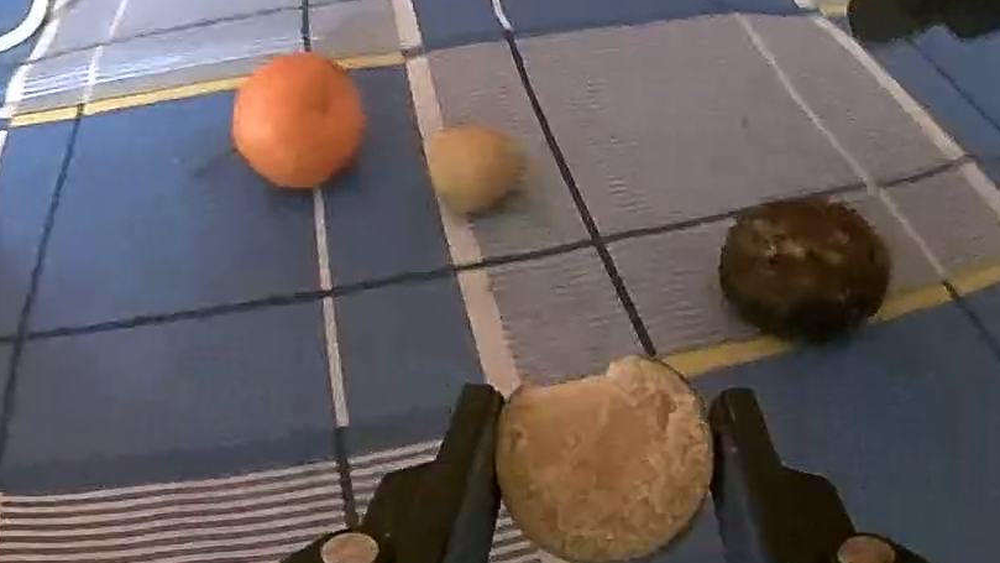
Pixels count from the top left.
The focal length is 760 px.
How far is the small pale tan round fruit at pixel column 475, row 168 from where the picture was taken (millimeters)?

212 millimeters

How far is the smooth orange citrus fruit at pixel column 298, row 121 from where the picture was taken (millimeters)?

203 millimeters

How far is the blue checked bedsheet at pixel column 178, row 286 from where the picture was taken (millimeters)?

189 millimeters

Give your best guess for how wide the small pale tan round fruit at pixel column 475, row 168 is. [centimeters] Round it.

3 centimeters

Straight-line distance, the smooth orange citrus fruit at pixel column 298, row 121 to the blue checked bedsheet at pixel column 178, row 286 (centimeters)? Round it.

6 centimeters

